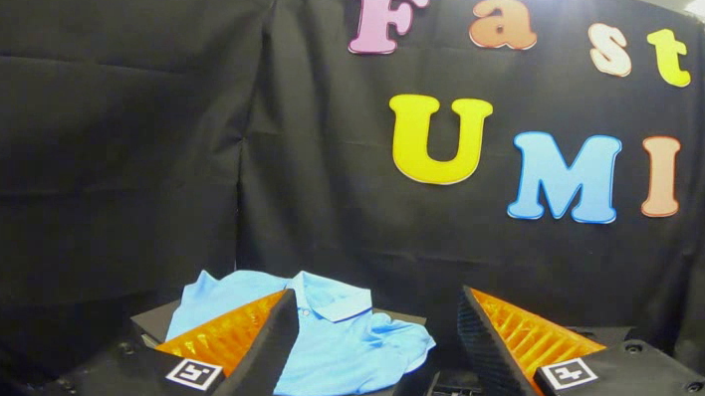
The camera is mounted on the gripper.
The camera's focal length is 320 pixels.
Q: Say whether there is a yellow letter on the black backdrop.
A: Yes, there is.
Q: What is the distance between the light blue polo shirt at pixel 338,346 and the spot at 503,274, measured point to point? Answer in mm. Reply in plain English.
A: The 3D distance between the light blue polo shirt at pixel 338,346 and the spot at 503,274 comes to 701 millimetres.
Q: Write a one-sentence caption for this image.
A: A gripper with two orange fingers is in front of a piece of clothing and a black backdrop decorated with colorful letters.
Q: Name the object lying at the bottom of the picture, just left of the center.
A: It is a light blue collared shirt.
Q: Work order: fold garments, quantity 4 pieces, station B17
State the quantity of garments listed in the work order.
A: 4 pieces
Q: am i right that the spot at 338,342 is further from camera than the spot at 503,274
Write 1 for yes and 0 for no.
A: 0
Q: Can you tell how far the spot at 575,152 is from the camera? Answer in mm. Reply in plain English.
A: The camera is separated from the spot at 575,152 by 787 millimetres.
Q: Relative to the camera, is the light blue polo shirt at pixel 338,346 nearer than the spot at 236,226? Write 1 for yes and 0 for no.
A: 1
